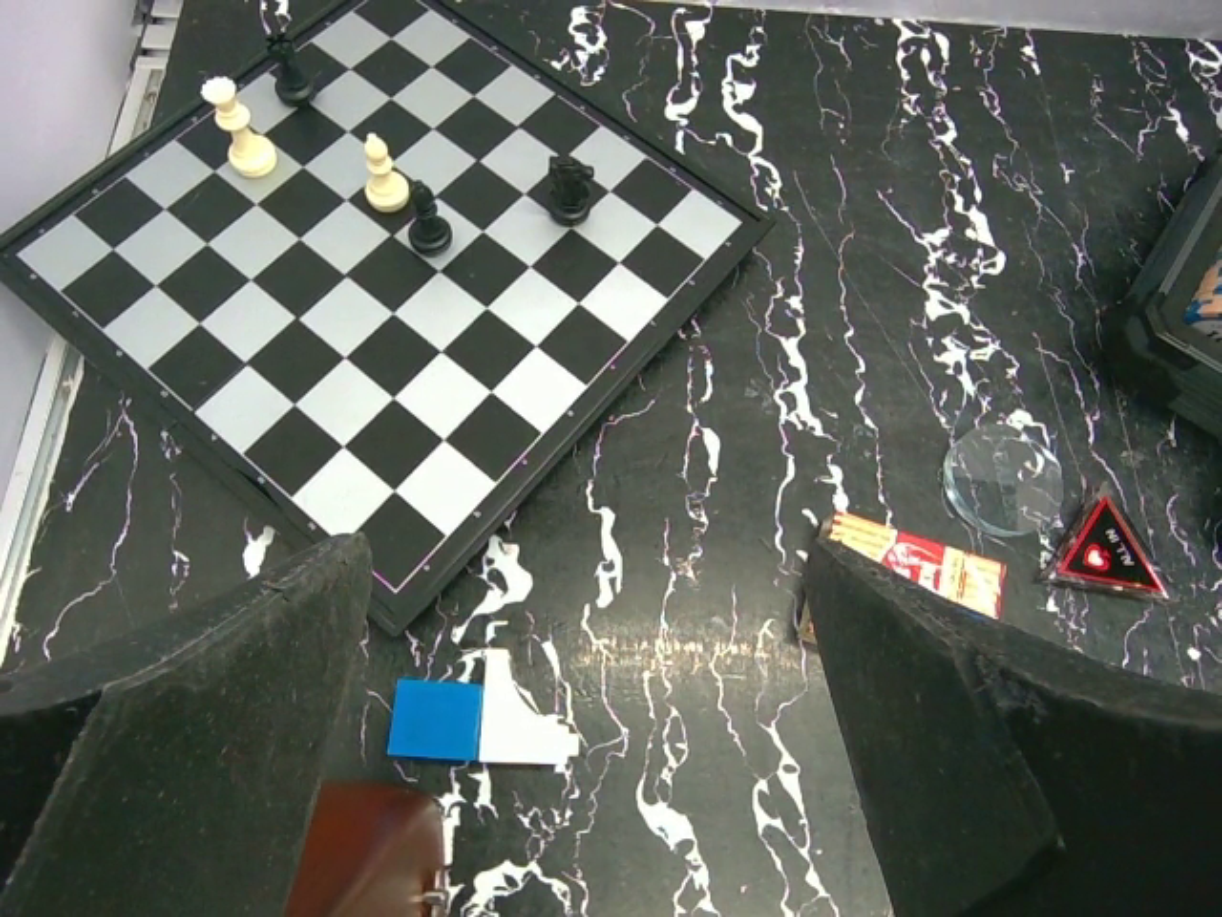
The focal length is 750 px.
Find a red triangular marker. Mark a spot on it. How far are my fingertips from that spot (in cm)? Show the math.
Where the fingertips would meet: pixel (587, 556), depth ≈ 14.9 cm
Red triangular marker: pixel (1100, 554), depth ≈ 39.5 cm
Ahead = object depth - fingertip depth = 39.5 - 14.9 = 24.6 cm
Right of the fingertips ≈ 27.1 cm
Down from the fingertips ≈ 3.0 cm
Total distance = √(ahead² + right² + down²) = √(24.6² + 27.1² + 3.0²) = 36.7 cm
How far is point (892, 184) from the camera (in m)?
0.48
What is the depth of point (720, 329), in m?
0.44
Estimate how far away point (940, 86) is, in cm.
51.4
